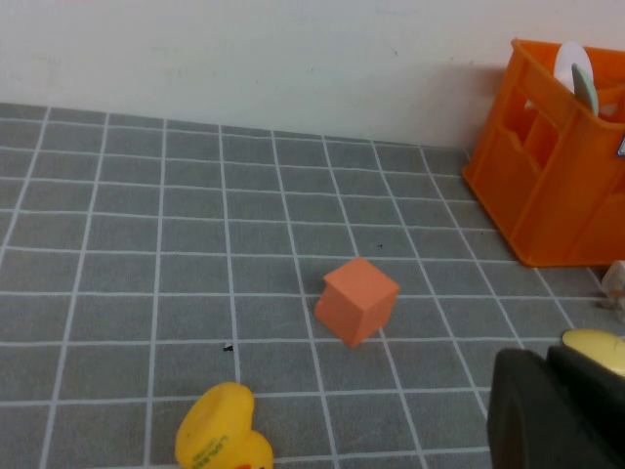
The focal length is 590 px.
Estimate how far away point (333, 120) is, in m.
0.611
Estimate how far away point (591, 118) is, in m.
0.420
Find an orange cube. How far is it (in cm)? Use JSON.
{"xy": [358, 297], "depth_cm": 38.8}
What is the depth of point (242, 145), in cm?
57.9
